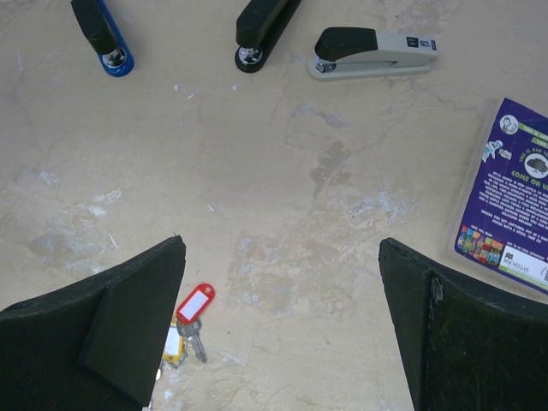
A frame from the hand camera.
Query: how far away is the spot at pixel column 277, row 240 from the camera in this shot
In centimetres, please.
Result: 38.0
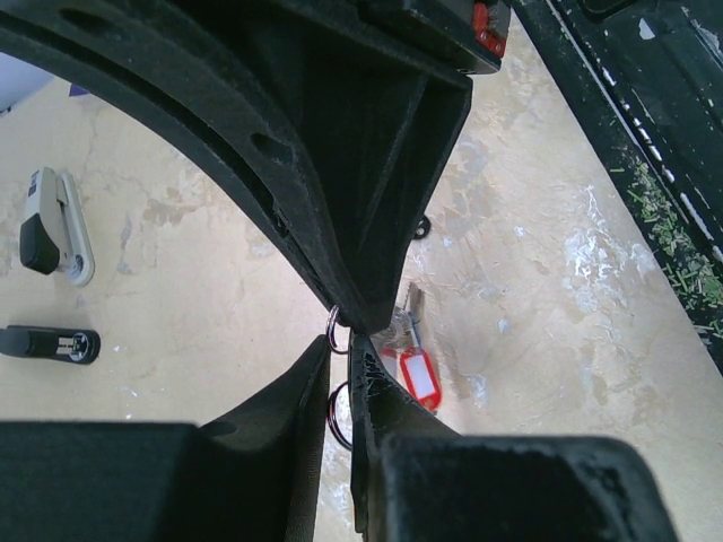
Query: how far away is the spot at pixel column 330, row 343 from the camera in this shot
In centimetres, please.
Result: 13.5
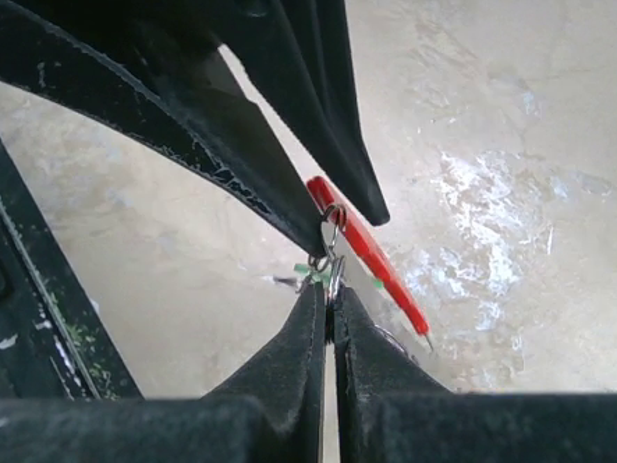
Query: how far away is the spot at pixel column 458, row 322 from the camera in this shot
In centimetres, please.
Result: 34.8
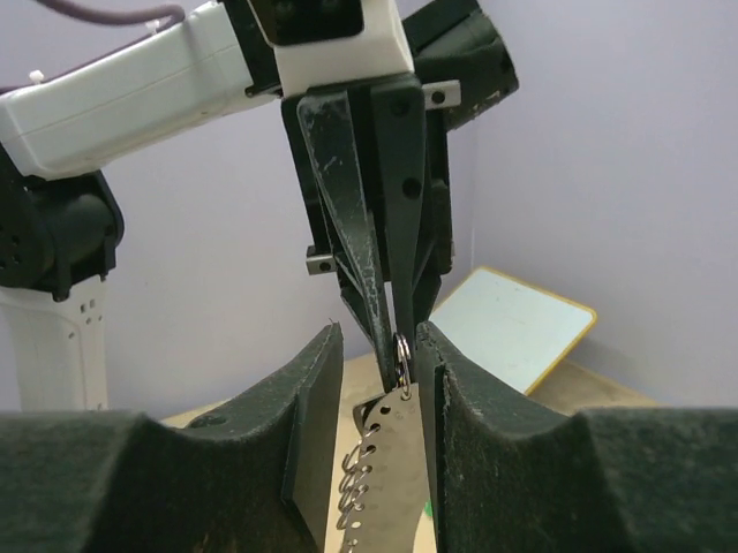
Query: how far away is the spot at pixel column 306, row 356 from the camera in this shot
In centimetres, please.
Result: 11.1
